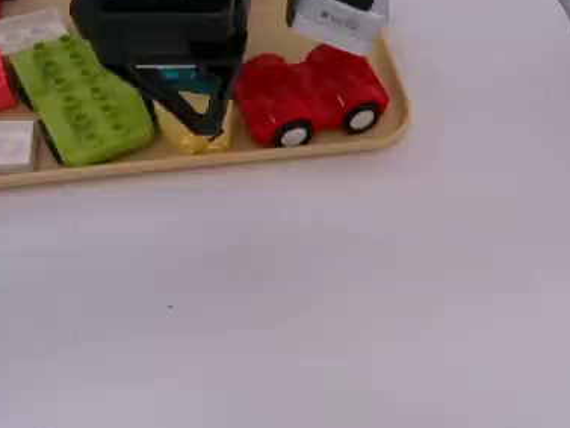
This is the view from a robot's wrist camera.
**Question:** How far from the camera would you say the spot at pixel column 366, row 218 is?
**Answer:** ~36.8 centimeters

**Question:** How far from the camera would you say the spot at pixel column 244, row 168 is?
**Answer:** ~38.3 centimeters

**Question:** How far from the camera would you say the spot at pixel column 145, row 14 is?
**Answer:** ~25.0 centimeters

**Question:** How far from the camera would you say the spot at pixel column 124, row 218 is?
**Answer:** ~35.9 centimeters

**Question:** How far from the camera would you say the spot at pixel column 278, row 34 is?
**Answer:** ~44.7 centimeters

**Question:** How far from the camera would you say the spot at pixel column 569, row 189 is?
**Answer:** ~39.0 centimeters

